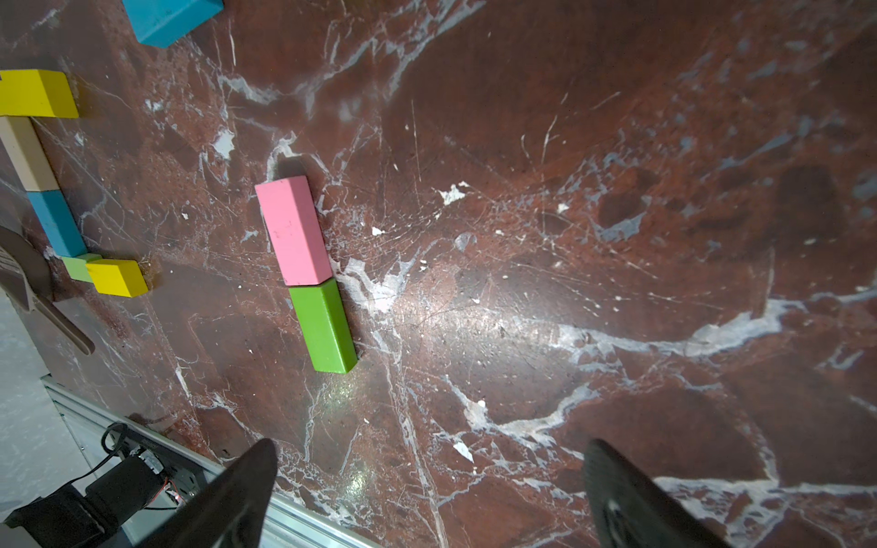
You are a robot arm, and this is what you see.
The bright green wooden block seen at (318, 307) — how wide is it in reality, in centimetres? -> 3.2
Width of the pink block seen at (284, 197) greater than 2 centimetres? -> Yes.
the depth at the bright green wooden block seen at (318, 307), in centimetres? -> 19.7
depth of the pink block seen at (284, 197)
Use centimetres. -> 17.7
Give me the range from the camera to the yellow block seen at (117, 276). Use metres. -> 0.284
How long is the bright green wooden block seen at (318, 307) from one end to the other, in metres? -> 0.059
